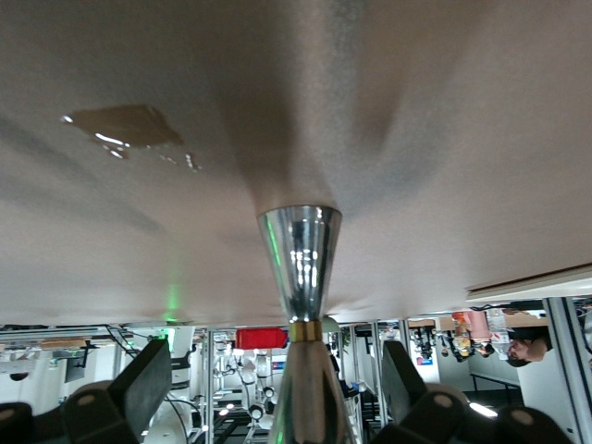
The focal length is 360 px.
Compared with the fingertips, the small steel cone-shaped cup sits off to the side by 0.010 m right.
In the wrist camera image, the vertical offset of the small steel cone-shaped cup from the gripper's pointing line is 0.059 m up.
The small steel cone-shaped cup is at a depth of 0.158 m.
